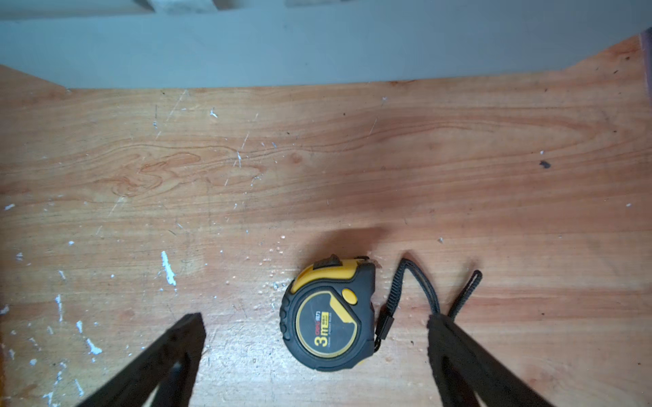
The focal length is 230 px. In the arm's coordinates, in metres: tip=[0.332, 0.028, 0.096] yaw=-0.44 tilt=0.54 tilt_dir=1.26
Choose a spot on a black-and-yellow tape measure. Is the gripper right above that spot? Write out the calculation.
Black-and-yellow tape measure: pixel (330, 328)
Spot straight below the gripper: (326, 290)
Offset right in the image ≈ 0.003 m
Offset up in the image ≈ -0.022 m
Image right, in the arm's axes = (cos(yaw), sin(yaw)) = (cos(-0.44), sin(-0.44)) = (0.905, -0.426)
Image up, in the arm's axes = (-sin(yaw), cos(yaw)) = (0.426, 0.905)
Move = offset right × image right + offset up × image up = 0.003 × (0.905, -0.426) + (-0.022) × (0.426, 0.905) = (-0.007, -0.021) m
New position = tip + move = (0.332, 0.028) + (-0.007, -0.021) = (0.325, 0.007) m
Length of the move = √((-0.007)² + (-0.021)²) = 0.022 m
Lined up (within 0.02 m)? 0.022 ≥ 0.02, so no
